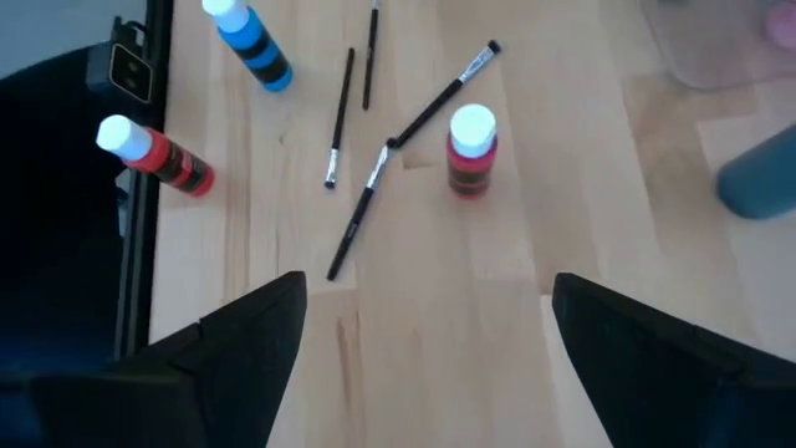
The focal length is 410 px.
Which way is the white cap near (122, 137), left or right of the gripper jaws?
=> The white cap near (122, 137)? left.
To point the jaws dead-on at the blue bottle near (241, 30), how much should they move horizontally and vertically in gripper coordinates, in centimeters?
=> In the gripper's frame, pointing the fingers straight at the blue bottle near (241, 30) calls for a shift of 13.2 cm to the left and 8.5 cm up.
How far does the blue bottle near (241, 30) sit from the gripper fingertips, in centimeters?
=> The fingertips are 29.5 cm from the blue bottle near (241, 30).
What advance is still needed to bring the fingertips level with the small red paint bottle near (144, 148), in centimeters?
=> Something like 20.1 cm.
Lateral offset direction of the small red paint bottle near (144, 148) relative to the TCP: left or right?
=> That's left.
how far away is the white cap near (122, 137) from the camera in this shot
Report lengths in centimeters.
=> Estimated at 28.1 cm.
